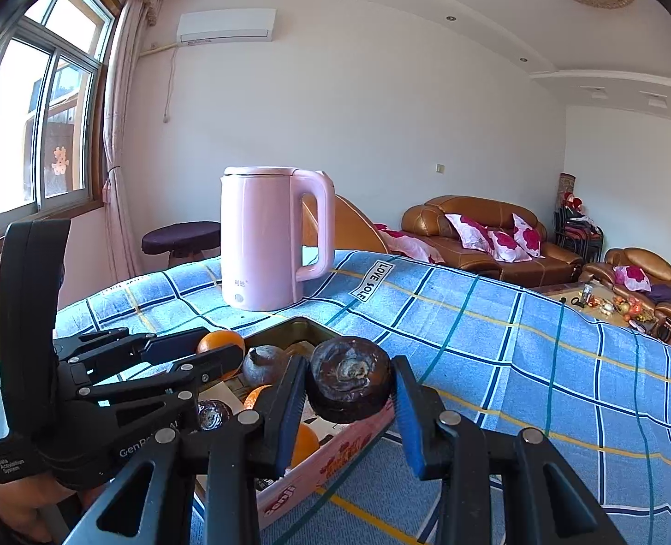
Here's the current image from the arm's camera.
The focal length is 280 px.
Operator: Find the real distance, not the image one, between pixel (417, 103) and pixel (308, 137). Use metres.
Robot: 1.14 m
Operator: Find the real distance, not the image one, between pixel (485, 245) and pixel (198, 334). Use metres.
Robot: 2.34 m
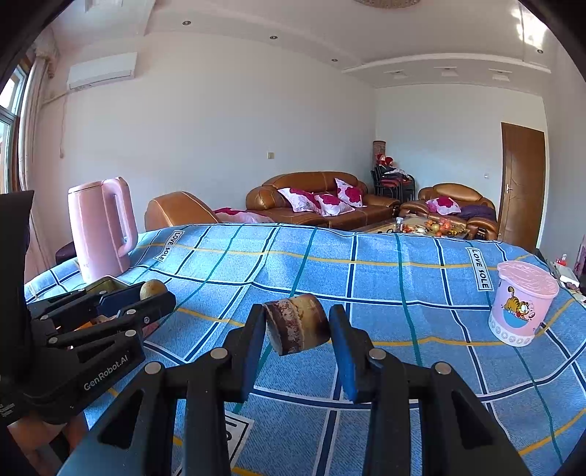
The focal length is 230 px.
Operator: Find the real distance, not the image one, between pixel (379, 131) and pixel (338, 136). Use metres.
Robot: 1.26 m
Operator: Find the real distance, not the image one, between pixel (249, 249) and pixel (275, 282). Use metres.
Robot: 0.11 m
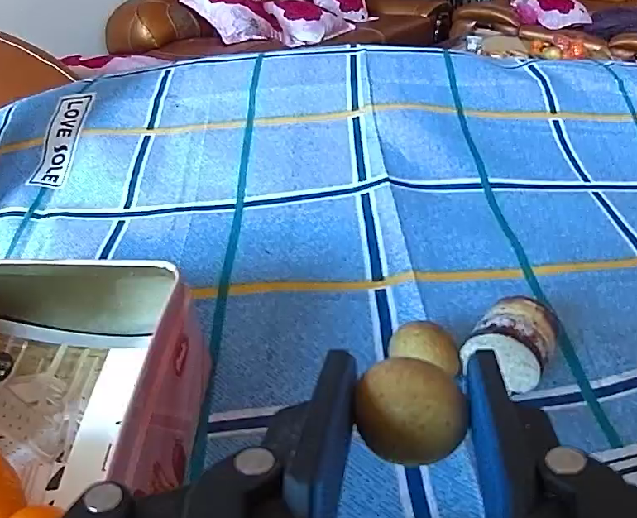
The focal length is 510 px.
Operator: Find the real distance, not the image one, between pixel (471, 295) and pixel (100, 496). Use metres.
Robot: 0.20 m
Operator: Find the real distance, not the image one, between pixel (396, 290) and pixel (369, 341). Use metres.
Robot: 0.03 m
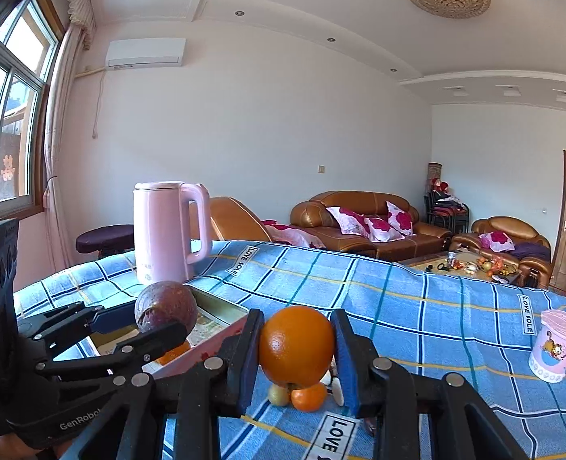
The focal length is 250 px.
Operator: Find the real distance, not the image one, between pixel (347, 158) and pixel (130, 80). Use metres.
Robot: 2.72 m
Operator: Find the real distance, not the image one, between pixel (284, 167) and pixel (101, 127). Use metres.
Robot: 2.01 m
